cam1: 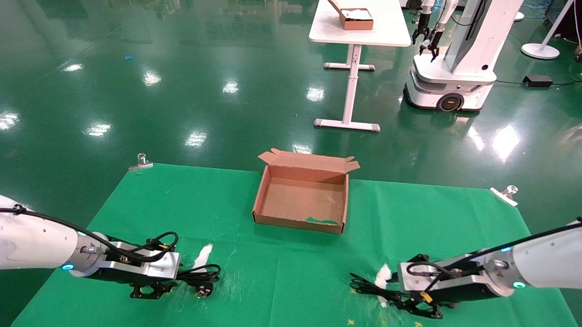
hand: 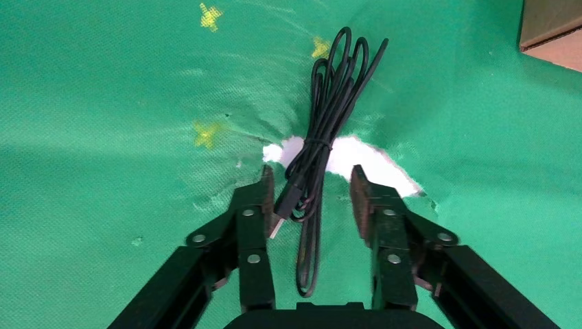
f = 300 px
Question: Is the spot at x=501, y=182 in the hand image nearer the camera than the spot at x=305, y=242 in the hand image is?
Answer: Nope

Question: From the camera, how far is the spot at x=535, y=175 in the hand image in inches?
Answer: Approx. 8.8 inches

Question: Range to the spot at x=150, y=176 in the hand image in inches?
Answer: Approx. 6.7 inches

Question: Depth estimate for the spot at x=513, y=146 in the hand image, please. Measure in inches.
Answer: Approx. 8.6 inches

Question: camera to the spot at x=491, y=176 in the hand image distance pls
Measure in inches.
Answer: Approx. 8.5 inches

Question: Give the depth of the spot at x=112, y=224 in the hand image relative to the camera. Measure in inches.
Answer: Approx. 6.6 inches

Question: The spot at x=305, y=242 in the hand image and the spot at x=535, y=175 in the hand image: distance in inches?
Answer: Approx. 7.3 inches

